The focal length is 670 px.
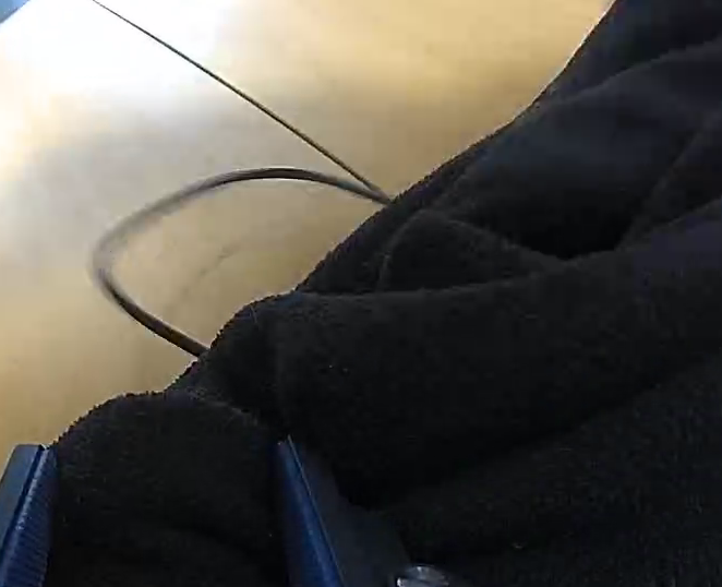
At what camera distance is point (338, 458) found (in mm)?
111

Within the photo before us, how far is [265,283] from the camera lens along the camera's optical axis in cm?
21.7

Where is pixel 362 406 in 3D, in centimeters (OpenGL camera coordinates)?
(0.1, -1.8, -11.0)

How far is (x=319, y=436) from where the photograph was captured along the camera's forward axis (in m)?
0.111

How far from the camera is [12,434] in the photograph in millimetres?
211

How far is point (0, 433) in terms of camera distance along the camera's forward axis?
21.3 cm

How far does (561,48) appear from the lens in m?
0.238

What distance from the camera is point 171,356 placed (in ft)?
0.689

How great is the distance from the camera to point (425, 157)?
0.226 metres

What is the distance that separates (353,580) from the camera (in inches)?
3.31
